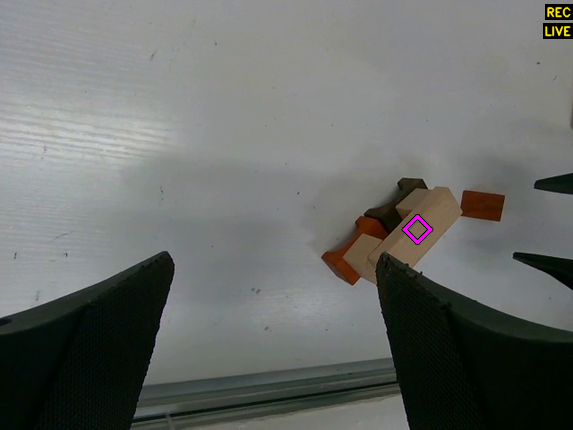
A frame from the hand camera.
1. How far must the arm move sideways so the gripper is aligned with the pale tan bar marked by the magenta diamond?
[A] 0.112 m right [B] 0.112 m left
[A]
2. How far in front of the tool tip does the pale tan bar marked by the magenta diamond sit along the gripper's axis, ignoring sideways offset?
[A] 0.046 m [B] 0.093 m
[B]
